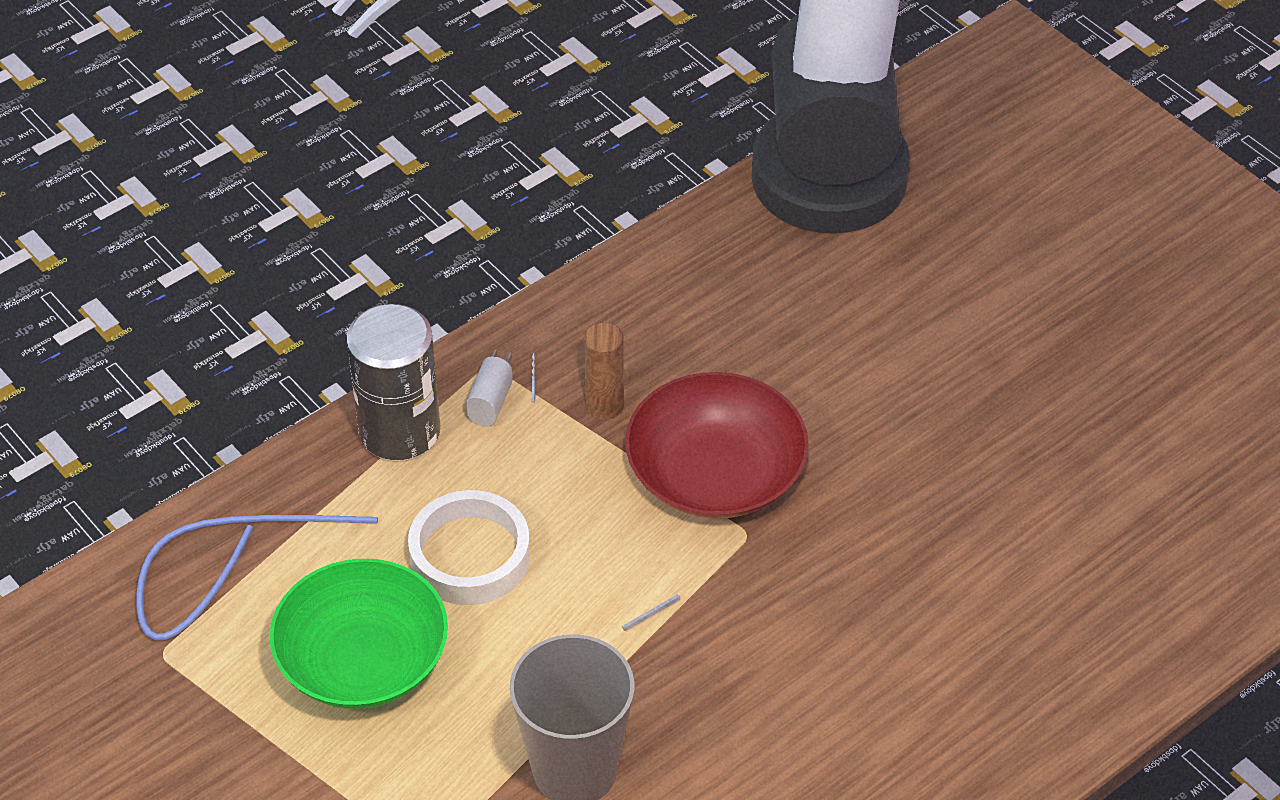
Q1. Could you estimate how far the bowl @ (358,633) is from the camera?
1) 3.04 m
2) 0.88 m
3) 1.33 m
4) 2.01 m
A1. 4) 2.01 m

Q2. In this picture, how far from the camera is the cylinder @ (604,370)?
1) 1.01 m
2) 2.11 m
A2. 2) 2.11 m

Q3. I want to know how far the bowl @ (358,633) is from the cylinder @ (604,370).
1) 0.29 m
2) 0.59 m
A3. 1) 0.29 m

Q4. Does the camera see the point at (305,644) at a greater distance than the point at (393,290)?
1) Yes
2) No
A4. 2) No

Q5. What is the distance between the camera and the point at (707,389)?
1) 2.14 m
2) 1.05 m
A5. 1) 2.14 m

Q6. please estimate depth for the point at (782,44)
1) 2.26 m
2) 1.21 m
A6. 1) 2.26 m

